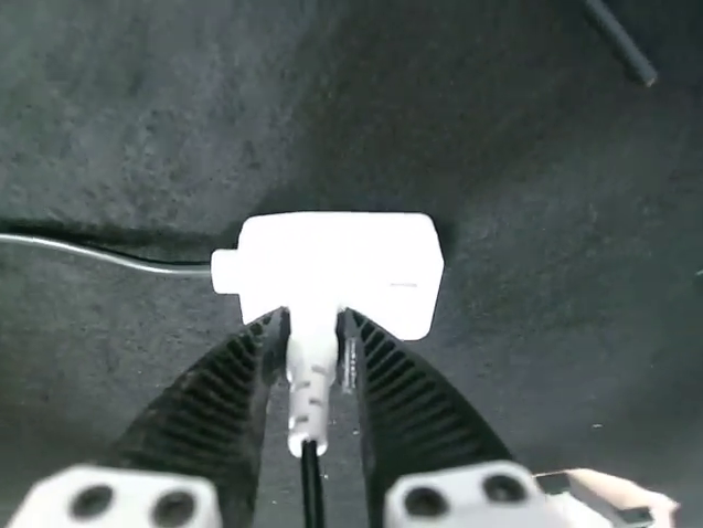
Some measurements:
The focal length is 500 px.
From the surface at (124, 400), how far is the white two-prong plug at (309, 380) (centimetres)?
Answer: 9.1 centimetres
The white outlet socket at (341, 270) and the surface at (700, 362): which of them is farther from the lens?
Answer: The surface at (700, 362)
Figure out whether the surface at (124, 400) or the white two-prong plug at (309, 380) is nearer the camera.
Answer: The white two-prong plug at (309, 380)
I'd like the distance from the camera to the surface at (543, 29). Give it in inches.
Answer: 4.0 inches
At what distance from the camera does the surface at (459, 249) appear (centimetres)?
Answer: 13.8 centimetres
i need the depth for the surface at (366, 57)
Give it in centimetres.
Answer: 10.3 centimetres
